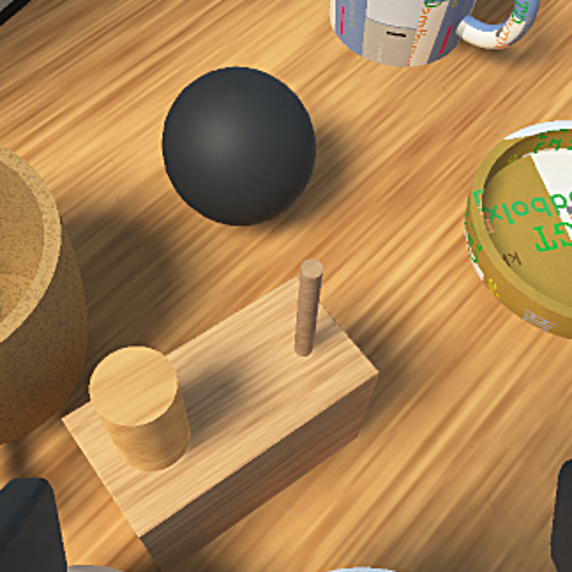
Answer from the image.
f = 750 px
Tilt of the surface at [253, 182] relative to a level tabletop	66°
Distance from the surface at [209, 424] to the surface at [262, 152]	0.10 m
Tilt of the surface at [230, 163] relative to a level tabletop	51°
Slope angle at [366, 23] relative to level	85°
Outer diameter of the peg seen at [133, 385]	0.02 m
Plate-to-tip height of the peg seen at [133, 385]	0.03 m
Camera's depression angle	59°
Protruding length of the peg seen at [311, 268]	0.04 m
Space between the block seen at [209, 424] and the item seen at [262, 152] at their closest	0.04 m
